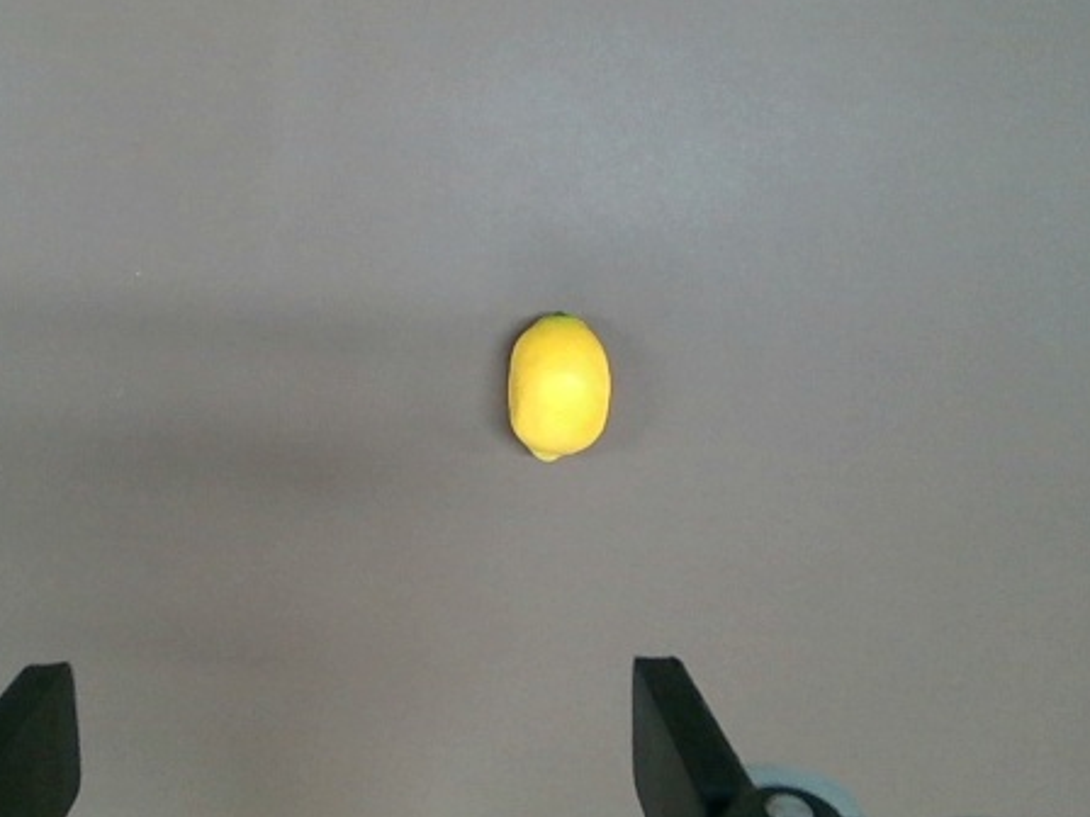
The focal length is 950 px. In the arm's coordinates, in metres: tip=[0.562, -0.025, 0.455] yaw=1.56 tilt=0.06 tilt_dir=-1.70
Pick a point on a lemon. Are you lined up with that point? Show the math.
Lemon: at (560, 373)
Going straight down, the gripper lands at: (437, 349)
Gap right in the image ~ 0.075 m
Gap up in the image ~ -0.007 m
Image right, in the arm's axes = (cos(yaw), sin(yaw)) = (cos(1.56), sin(1.56)) = (0.011, 1.000)
Image up, in the arm's axes = (-sin(yaw), cos(yaw)) = (-1.000, 0.011)
Move = gap right * image right + gap up * image up = 0.075 * (0.011, 1.000) + (-0.007) * (-1.000, 0.011) = (0.008, 0.075) m
Goal = tip + move = (0.562, -0.025) + (0.008, 0.075) = (0.570, 0.050) m
Distance to move = sqrt(0.008**2 + 0.075**2) = 0.075 m
Lined up (within 0.02 m)? 0.075 >= 0.02, so no
